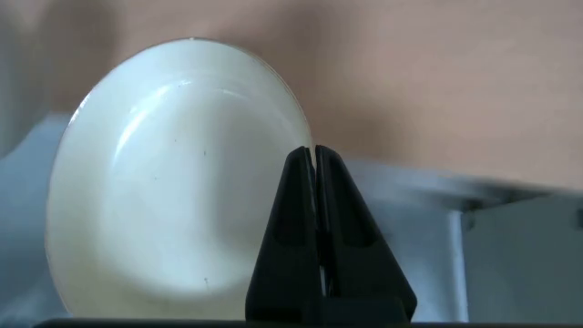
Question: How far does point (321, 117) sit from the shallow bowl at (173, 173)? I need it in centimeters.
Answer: Somewhere around 11.5 cm.

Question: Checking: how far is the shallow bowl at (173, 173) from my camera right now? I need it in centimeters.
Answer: The depth is 16.6 cm.

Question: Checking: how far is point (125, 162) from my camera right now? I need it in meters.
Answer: About 0.171 m from the camera.

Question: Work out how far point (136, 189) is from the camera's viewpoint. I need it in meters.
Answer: Point (136, 189) sits about 0.168 m away.

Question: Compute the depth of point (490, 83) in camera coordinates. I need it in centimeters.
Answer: About 20.0 cm from the camera.

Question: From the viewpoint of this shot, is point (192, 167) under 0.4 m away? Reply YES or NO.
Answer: YES

